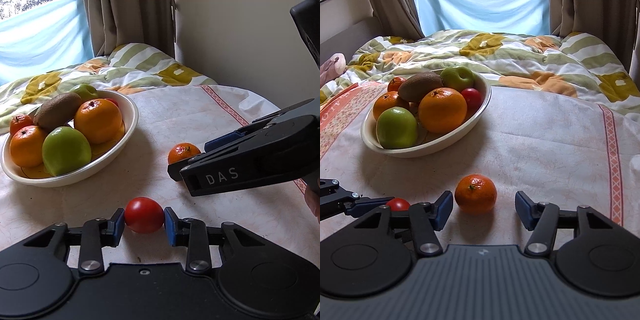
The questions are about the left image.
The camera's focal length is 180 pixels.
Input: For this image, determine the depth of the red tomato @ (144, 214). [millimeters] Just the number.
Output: 132
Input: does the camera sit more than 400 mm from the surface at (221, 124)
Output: Nope.
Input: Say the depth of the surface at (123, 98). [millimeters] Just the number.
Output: 253
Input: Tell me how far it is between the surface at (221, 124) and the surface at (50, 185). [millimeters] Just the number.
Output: 244
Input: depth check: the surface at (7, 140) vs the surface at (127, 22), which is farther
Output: surface at (127, 22)
